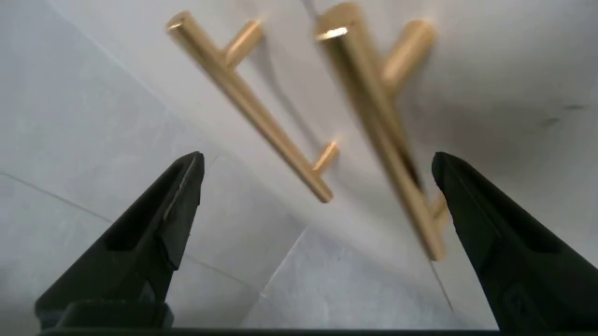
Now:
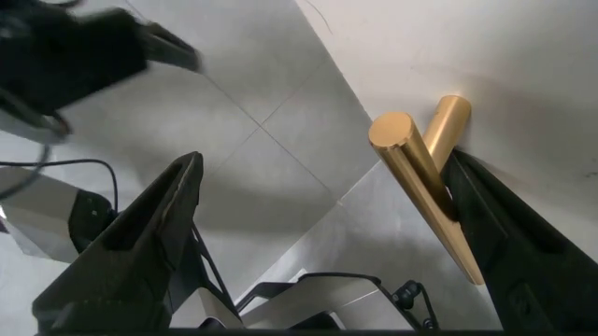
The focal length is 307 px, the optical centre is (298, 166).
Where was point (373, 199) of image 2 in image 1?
[295, 286]
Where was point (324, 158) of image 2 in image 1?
[230, 263]
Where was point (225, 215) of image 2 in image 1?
out of view
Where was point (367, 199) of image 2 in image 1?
[290, 288]
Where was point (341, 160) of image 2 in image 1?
[250, 259]
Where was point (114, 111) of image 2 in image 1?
out of view
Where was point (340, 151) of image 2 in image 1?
[246, 251]
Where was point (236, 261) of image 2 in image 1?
out of view
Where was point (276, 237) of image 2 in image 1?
out of view
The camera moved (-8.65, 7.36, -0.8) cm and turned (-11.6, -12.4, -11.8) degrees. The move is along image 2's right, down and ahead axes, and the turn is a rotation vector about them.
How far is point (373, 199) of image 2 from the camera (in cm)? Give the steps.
Same point in image 1: (295, 286)
Lens distortion: small
Corrected for the turn = (295, 286) rotated by (11.6, 12.4, 11.8) degrees = (343, 224)
Disparity in x = 343 - 373 = -30 px
Pixels from centre = 343 - 298 = 45 px
Depth = (focal length · move right - pixels from centre · move ahead) / disparity = (307 · (-8.65) - 45 · (-0.8)) / (-30) = (-2655.55 - (-36)) / (-30) = -2619.55 / (-30) = 87.3 cm
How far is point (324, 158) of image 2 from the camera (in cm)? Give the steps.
Same point in image 1: (230, 263)
Lens distortion: small
Corrected for the turn = (230, 263) rotated by (11.6, 12.4, 11.8) degrees = (288, 188)
Disparity in x = 288 - 324 = -36 px
Pixels from centre = 288 - 298 = -10 px
Depth = (focal length · move right - pixels from centre · move ahead) / disparity = (307 · (-8.65) - (-10) · (-0.8)) / (-36) = (-2655.55 - 8) / (-36) = -2663.55 / (-36) = 74.0 cm
